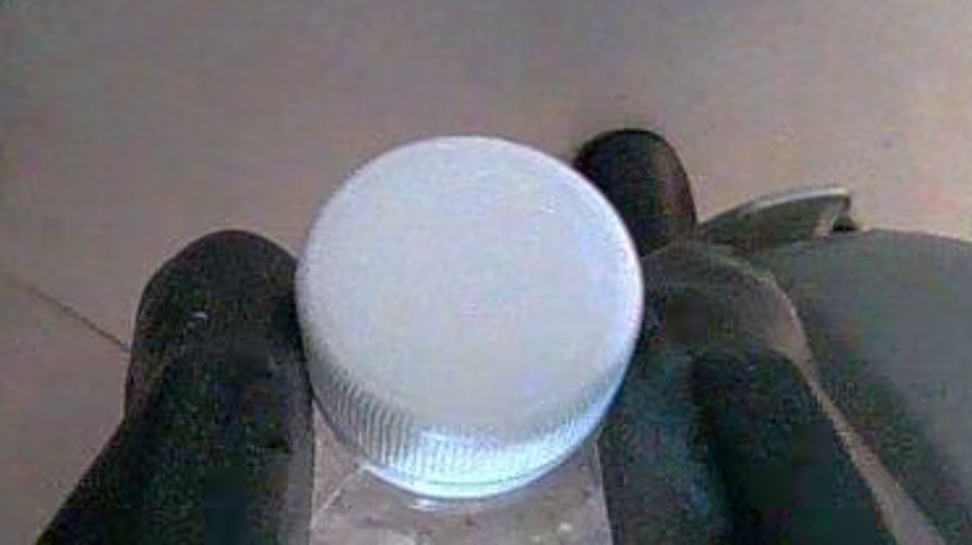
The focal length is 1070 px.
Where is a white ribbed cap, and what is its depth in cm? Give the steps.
Position in the image: (467, 281)
Edge pixels: (299, 317), (640, 317)
Apparent span = 640 - 299 = 341 px
Physical span ≈ 2.7 cm
Depth = focal length * physical span / apparent span = 1070 * 2.7 / 341 = 8.5 cm
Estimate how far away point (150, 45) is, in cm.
66.8
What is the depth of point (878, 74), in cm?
61.5
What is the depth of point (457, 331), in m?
0.08
